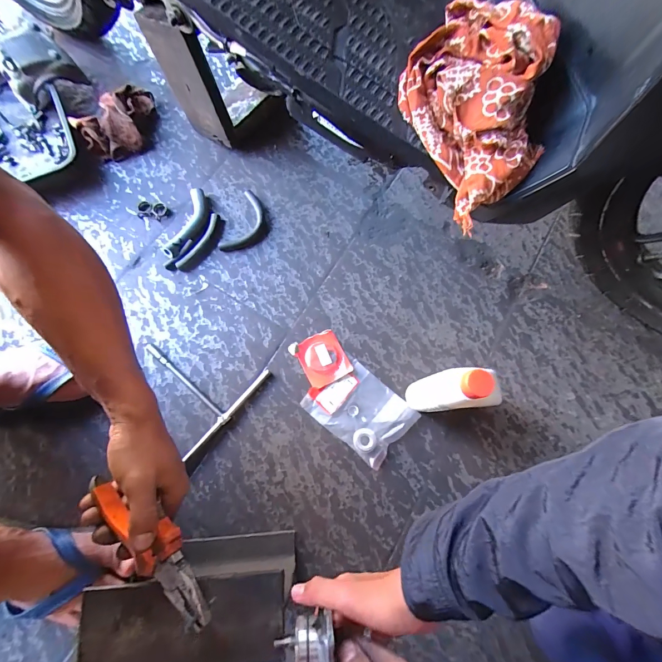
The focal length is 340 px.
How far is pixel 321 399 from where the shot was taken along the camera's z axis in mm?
535

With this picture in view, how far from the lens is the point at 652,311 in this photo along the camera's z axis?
1.797ft

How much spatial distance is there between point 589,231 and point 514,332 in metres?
0.179

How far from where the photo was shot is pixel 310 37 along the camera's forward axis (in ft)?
1.039

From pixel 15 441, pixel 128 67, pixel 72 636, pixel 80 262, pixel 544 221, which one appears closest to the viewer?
pixel 80 262

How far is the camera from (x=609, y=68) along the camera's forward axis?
288mm

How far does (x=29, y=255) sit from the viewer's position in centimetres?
29.4

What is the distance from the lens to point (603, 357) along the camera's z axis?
22.63 inches

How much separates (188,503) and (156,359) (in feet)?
0.720

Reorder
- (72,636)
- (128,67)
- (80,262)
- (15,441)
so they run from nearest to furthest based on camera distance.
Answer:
(80,262) < (72,636) < (15,441) < (128,67)

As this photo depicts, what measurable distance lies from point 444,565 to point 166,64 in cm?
74.9

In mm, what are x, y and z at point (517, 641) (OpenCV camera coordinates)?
(241, 402, 461)

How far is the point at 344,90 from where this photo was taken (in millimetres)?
319

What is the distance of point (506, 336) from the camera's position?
0.576 meters

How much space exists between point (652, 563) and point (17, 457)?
27.42 inches

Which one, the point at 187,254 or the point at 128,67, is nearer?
the point at 187,254

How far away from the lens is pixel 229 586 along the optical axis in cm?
34.3

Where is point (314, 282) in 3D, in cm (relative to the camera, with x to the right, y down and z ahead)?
(-2.9, -8.6, 59.3)

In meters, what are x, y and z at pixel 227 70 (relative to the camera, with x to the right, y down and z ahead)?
(-0.225, -0.566, 0.720)

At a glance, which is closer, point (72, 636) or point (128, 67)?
point (72, 636)

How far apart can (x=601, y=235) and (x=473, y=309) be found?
0.654ft

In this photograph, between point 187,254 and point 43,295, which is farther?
point 187,254

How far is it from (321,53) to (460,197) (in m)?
0.190
